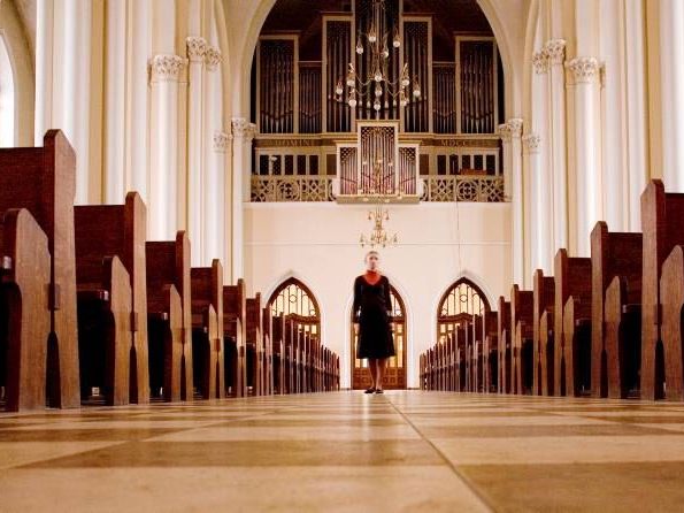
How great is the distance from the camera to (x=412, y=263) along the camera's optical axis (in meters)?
25.4

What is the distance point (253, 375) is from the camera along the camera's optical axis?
38.9ft

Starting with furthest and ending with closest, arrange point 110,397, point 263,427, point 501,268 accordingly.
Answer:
1. point 501,268
2. point 110,397
3. point 263,427

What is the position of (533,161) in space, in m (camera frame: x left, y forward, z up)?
(-4.34, 23.62, 2.14)

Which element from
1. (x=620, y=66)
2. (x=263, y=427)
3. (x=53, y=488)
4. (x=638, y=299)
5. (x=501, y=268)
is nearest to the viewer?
(x=53, y=488)

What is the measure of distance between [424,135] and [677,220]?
20.3m

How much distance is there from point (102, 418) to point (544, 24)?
18.2 meters

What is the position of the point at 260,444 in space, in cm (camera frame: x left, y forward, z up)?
(13, 165, -30)

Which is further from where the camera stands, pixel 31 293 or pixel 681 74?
pixel 681 74

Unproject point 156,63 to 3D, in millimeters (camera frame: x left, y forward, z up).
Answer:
(2916, 16420, 3034)

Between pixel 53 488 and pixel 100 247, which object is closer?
pixel 53 488

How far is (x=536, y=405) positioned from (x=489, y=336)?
10.0 metres

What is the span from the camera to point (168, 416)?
3.18 meters

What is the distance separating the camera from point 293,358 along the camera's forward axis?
16402mm

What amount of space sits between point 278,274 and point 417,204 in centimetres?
378

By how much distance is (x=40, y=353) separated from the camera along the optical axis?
14.3 feet

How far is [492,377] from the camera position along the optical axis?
1399cm

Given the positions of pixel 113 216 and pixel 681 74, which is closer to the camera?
pixel 113 216

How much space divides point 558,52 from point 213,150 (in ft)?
23.5

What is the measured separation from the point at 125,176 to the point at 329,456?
11.8 metres

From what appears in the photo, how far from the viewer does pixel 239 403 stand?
18.8 ft

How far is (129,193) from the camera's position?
6082 mm

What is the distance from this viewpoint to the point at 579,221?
56.2 ft
